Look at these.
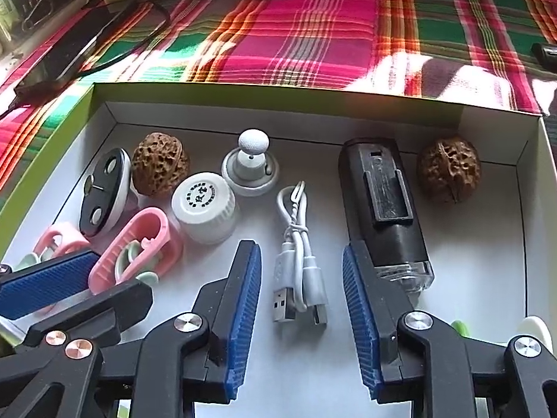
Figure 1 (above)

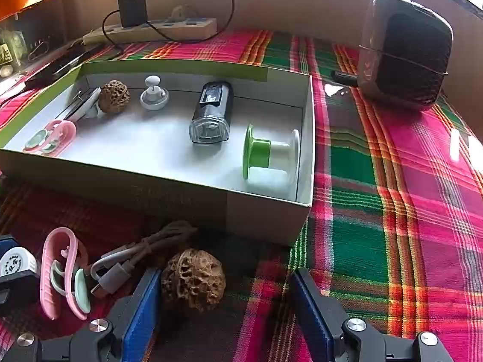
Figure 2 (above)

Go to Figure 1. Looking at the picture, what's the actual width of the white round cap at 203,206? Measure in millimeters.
26 mm
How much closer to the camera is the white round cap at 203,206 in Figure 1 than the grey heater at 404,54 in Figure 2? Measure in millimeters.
45 mm
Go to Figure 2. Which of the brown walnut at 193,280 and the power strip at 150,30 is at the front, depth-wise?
the brown walnut
